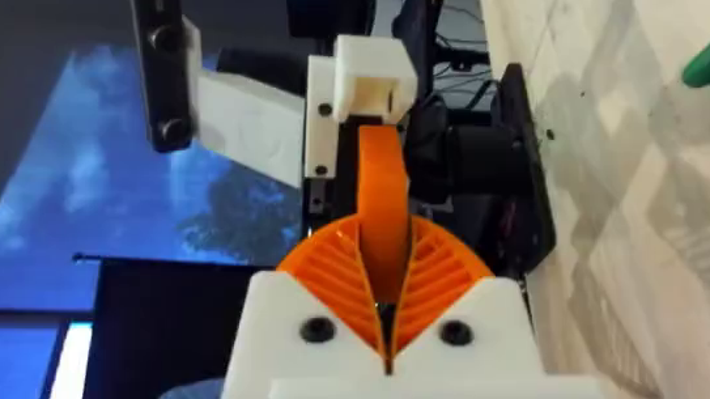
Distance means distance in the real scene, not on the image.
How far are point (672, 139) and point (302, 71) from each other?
24.2 centimetres

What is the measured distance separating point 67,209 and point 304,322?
2478mm

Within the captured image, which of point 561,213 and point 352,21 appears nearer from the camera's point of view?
point 561,213

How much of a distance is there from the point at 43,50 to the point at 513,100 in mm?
2821

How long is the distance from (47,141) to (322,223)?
99.19 inches

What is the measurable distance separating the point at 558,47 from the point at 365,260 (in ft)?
0.988

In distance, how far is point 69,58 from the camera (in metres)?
2.554

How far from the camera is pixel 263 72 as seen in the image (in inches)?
13.86

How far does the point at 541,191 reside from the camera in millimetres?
397

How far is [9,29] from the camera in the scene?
257.4 cm

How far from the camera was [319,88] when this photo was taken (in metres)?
0.256

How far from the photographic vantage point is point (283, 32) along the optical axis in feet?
8.817

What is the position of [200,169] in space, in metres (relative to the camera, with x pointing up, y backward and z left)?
(0.149, -2.399, 0.759)

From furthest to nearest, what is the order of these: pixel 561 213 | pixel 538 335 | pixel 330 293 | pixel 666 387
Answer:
1. pixel 538 335
2. pixel 561 213
3. pixel 666 387
4. pixel 330 293

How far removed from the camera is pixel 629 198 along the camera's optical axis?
0.280 meters

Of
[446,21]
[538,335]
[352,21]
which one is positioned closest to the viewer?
[538,335]

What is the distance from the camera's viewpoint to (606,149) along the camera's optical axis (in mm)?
309

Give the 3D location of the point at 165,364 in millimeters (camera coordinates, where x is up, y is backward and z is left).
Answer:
(-456, -1344, 522)

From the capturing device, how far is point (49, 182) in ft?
7.505

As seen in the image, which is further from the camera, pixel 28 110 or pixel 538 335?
pixel 28 110

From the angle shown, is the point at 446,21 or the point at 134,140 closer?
the point at 446,21

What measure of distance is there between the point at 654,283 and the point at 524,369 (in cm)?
18.5

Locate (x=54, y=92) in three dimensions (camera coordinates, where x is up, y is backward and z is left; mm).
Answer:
(539, -2469, 1505)
